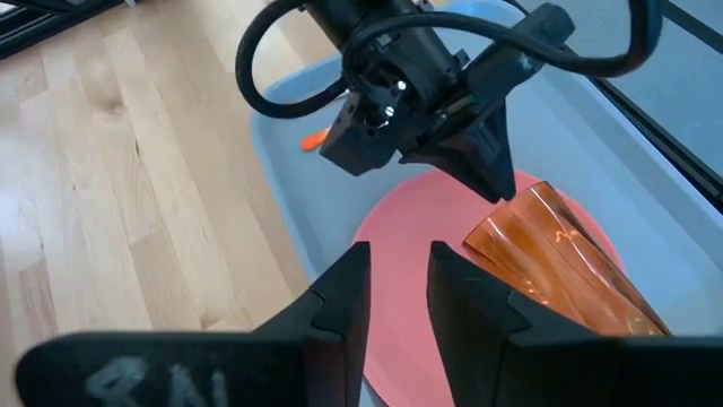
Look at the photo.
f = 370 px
For this image, is the camera closer to the cup at [565, 266] or not, when compared with the plate at [395, 242]? Answer in JSON.
Answer: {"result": true}
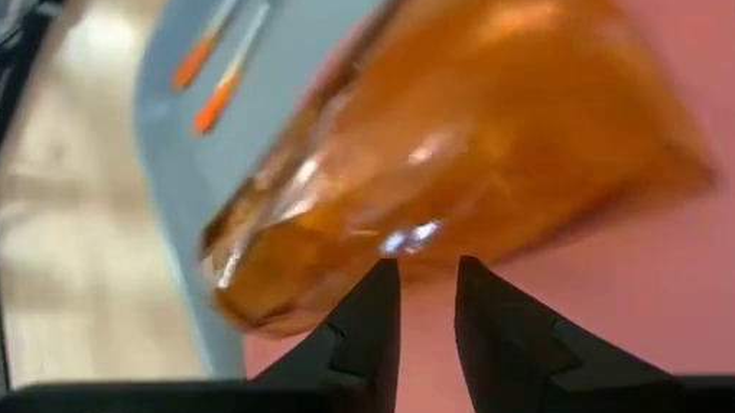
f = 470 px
For this image, is the camera closer to the spoon at [256, 31] or not, when compared with the point at [686, 31]? Answer in JSON.
Answer: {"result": false}
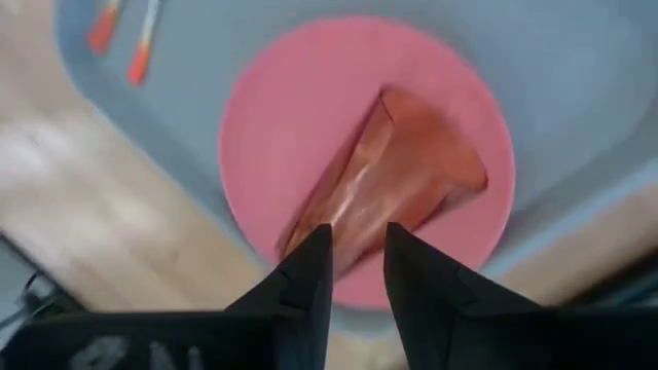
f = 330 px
For this image, is the camera closer to the point at [55, 299] or not, when compared with the point at [335, 138]? Answer in JSON.
Answer: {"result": false}
